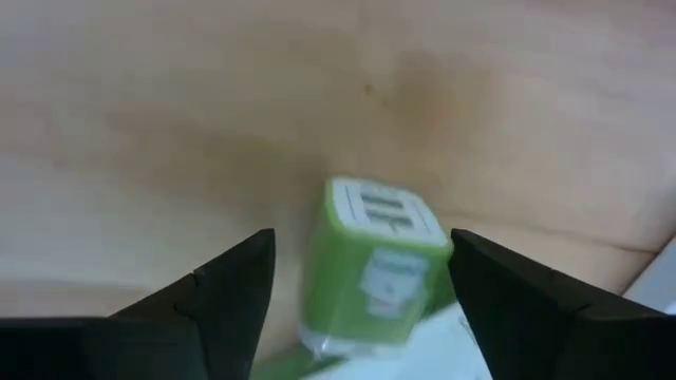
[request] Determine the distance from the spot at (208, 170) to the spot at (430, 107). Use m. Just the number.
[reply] 0.065
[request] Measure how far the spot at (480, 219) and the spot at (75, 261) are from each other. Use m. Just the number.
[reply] 0.132
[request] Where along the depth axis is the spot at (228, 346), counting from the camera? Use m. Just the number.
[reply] 0.069
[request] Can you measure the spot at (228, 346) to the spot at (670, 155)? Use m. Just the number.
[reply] 0.144
